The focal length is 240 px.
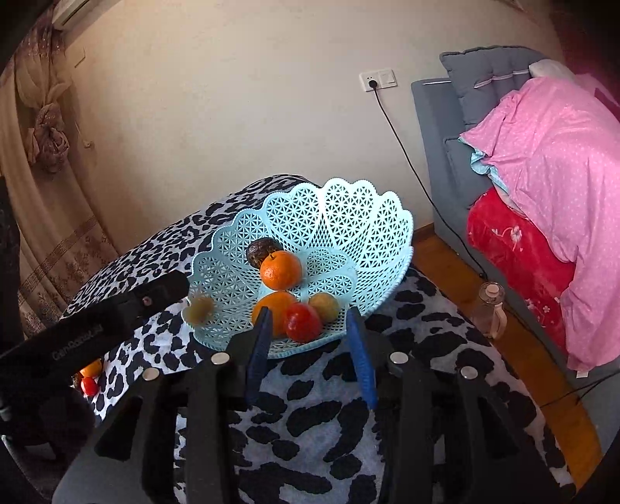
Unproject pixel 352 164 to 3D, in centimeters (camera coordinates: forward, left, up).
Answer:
(103.3, -21.1, 41.4)

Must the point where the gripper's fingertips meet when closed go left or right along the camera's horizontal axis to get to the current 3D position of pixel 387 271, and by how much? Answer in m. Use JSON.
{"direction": "right", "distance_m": 0.063}

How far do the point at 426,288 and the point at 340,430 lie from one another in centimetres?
13.6

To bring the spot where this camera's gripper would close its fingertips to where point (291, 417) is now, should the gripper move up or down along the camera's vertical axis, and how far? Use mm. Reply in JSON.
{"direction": "down", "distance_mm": 75}

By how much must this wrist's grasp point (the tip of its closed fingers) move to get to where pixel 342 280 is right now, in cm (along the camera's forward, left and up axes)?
(9.4, -3.3, 1.2)

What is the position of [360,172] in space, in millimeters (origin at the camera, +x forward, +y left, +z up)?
(1056, -251, 383)

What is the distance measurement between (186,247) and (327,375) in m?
0.354

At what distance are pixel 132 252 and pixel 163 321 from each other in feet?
1.226

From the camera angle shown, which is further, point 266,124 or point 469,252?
point 469,252

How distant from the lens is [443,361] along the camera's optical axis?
12.8 cm

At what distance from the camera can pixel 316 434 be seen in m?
0.119

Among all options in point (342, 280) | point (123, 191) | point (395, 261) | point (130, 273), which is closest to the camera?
point (395, 261)

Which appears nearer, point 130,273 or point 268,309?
point 268,309

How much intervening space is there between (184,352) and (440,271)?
1159mm

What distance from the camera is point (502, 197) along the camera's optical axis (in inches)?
27.20

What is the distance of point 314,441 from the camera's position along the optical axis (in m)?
0.116

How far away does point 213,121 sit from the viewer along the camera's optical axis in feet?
2.773

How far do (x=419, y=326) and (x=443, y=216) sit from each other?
3.876ft

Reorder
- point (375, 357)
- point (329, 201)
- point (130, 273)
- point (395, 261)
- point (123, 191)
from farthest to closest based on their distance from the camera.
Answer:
point (123, 191), point (130, 273), point (329, 201), point (395, 261), point (375, 357)

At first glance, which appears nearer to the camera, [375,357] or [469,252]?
[375,357]

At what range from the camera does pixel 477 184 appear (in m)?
0.813

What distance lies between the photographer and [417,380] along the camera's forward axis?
0.204 ft

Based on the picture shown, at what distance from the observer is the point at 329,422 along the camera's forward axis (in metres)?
0.124

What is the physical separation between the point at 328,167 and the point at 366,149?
0.663ft

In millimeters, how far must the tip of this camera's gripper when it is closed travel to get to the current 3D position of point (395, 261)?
89

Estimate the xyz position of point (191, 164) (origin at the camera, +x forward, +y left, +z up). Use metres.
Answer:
(0.919, 0.515, 0.397)

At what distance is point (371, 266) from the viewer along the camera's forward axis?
0.213 metres
